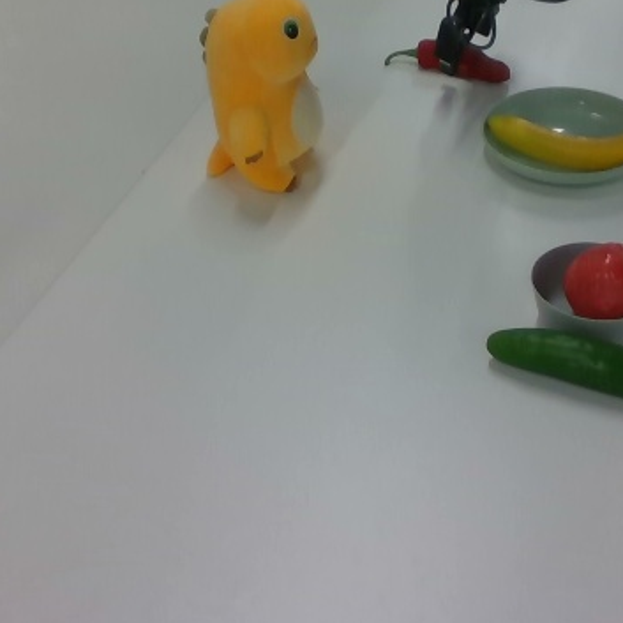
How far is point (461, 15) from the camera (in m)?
1.35
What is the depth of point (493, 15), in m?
1.44
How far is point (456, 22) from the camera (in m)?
1.34
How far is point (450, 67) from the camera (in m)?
1.41
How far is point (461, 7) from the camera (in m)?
1.35
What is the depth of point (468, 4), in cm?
134.1
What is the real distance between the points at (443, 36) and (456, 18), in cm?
2.7
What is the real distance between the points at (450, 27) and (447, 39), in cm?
1.9
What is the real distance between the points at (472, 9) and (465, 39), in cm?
4.5
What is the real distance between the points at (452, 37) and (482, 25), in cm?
13.4
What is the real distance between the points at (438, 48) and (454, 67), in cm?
5.3
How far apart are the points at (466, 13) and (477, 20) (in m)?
0.02
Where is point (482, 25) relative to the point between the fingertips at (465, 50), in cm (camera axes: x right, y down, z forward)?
2.6, -3.5, 1.2
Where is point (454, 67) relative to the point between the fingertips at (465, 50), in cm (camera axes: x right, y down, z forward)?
-2.0, 2.9, -3.8
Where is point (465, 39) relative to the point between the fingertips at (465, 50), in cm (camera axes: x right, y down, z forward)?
-1.2, -0.2, -7.5
